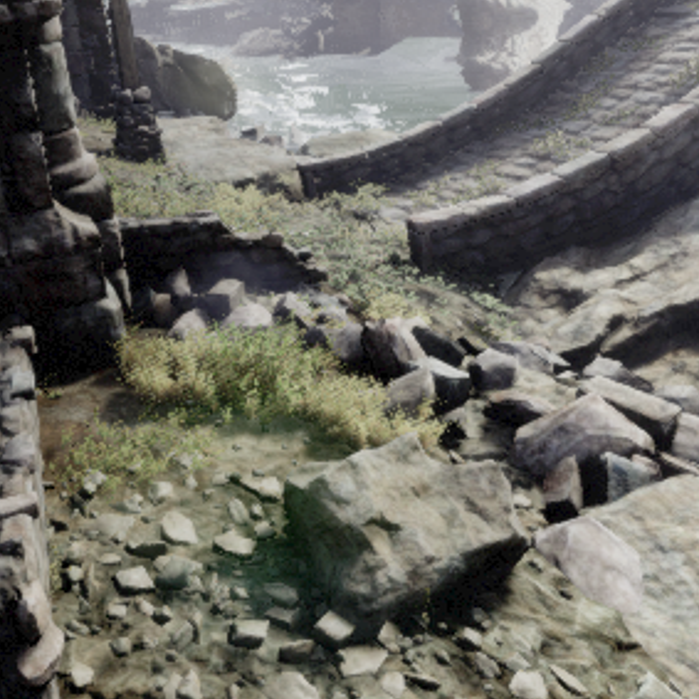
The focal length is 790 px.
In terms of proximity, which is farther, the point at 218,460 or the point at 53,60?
the point at 53,60

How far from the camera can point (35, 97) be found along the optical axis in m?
5.89

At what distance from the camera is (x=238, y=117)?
65.1 ft

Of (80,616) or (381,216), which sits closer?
(80,616)

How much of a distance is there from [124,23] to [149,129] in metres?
1.79

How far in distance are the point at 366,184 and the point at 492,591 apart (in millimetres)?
9619

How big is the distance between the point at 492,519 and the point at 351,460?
30.9 inches

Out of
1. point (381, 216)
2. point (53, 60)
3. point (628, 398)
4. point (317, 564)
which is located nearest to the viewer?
point (317, 564)

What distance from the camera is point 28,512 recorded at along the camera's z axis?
145 inches

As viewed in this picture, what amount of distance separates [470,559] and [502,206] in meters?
6.40

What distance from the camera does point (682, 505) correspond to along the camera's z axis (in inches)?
216

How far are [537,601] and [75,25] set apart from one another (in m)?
14.3

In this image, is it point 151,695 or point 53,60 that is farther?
point 53,60

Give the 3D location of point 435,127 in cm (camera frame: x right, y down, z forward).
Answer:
(146, -386, 1344)

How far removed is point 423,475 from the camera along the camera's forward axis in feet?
15.8

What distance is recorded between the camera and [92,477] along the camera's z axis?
4.88 metres

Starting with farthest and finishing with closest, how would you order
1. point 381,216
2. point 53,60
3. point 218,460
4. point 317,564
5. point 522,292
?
point 381,216 > point 522,292 > point 53,60 > point 218,460 > point 317,564

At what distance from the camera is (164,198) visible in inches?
401

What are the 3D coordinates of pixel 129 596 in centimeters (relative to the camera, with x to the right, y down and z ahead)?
(-112, 118, 417)

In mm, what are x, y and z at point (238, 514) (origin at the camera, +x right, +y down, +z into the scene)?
(-671, 901, 4811)

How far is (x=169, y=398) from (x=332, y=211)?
6830 mm

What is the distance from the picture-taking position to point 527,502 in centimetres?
569

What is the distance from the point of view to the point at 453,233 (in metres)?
9.95
